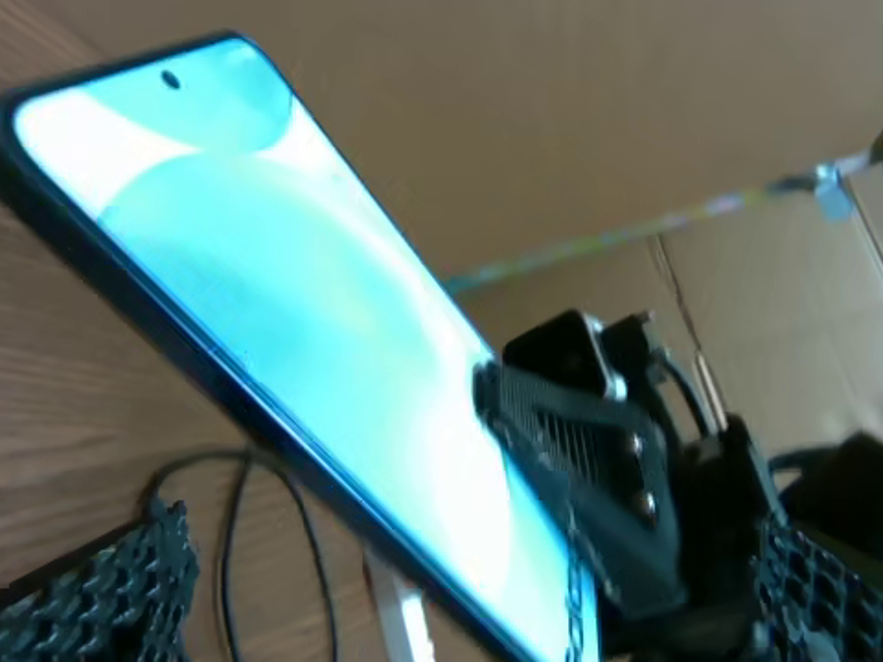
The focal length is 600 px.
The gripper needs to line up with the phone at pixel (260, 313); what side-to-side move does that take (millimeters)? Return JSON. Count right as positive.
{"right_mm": -33}
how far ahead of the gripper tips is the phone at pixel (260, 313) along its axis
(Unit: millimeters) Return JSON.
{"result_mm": 13}
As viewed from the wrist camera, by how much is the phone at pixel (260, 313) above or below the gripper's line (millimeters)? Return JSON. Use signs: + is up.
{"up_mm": 34}
